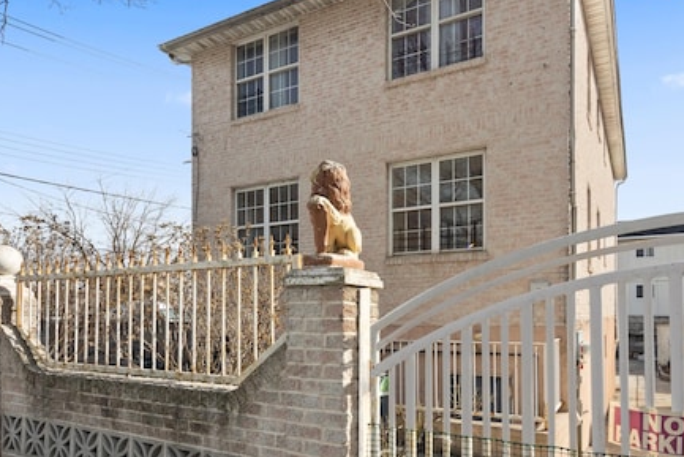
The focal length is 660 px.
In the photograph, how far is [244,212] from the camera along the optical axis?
1328 centimetres

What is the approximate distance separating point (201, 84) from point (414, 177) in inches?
233

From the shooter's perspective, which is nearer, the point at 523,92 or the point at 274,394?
the point at 274,394

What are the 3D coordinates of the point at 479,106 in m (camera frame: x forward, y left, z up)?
(10.00, -2.12, 1.88)

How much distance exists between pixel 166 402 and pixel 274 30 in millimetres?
9539

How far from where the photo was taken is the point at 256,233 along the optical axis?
1296cm

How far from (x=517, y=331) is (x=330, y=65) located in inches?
225

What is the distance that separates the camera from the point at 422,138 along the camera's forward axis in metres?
10.6

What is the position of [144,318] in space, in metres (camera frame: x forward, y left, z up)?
(5.42, 1.58, -0.72)

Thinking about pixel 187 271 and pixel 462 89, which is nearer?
pixel 187 271

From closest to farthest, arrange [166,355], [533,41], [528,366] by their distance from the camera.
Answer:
[528,366] → [166,355] → [533,41]

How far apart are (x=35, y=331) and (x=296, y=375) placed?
3508mm

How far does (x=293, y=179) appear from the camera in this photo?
1231 cm

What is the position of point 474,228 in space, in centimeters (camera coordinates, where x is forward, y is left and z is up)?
(1016, -206, 1)

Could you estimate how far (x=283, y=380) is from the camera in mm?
4154

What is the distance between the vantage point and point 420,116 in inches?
419

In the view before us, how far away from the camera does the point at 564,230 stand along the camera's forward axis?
901 cm

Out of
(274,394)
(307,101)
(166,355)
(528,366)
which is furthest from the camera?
(307,101)

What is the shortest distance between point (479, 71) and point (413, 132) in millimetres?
1446

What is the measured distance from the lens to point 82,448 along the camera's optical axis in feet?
18.3

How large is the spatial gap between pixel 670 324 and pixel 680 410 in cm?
39

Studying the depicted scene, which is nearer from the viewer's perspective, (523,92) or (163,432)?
(163,432)

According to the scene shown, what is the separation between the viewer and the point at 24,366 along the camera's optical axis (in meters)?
6.14
